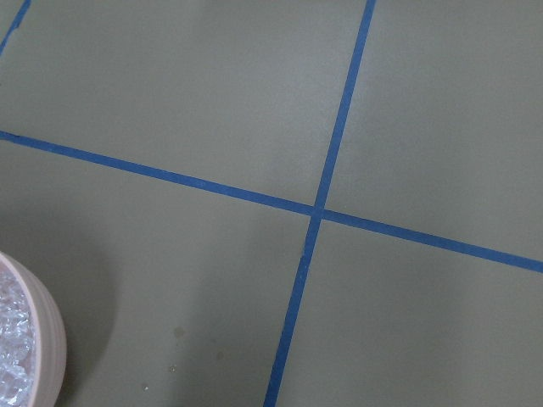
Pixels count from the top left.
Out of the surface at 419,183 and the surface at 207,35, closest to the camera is the surface at 419,183.
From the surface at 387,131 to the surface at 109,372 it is 14 inches.
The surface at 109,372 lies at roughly 14 inches from the camera.
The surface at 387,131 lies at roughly 16 inches from the camera.
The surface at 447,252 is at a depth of 14 inches.
